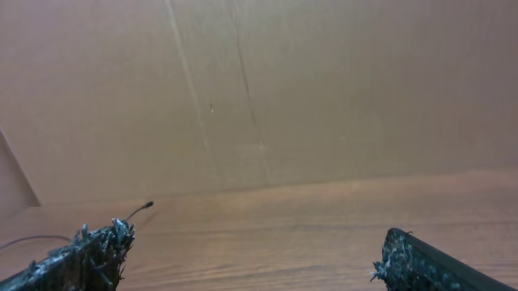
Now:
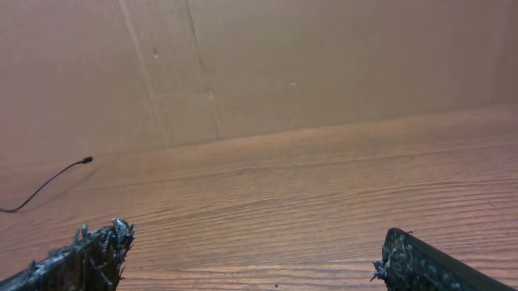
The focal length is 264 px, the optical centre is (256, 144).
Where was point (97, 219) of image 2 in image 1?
[162, 269]
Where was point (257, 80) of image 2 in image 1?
[307, 133]
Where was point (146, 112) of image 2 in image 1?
[201, 160]
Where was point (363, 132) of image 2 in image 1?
[417, 188]
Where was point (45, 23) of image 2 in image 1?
[120, 84]
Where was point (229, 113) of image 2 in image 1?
[278, 163]
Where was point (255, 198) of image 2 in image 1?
[310, 262]
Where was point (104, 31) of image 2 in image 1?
[167, 90]
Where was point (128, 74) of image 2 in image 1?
[186, 126]
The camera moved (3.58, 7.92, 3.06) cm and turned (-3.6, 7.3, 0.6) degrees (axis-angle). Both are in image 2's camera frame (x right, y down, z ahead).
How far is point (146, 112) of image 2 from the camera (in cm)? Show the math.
Same point in image 1: (201, 160)
Lens distortion: small
Corrected for the turn = (201, 160) rotated by (3.6, -7.3, -0.6) degrees = (165, 144)
Parallax in y = 144 − 112 = 32 px
Pixels from centre = 144 − 144 = 0 px
Depth = (focal length × move down − pixels from centre × move ahead) / parallax = (264 × 7.92 − 0 × 3.06) / 32 = (2090.88 − 0) / 32 = 2090.88 / 32 = 65.3 cm
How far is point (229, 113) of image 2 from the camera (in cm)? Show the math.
Same point in image 1: (278, 163)
Lens distortion: small
Corrected for the turn = (278, 163) rotated by (3.6, -7.3, -0.6) degrees = (244, 146)
Parallax in y = 146 − 113 = 33 px
Pixels from centre = 146 − 144 = 2 px
Depth = (focal length × move down − pixels from centre × move ahead) / parallax = (264 × 7.92 − 2 × 3.06) / 33 = (2090.88 − 6.12) / 33 = 2084.76 / 33 = 63.2 cm
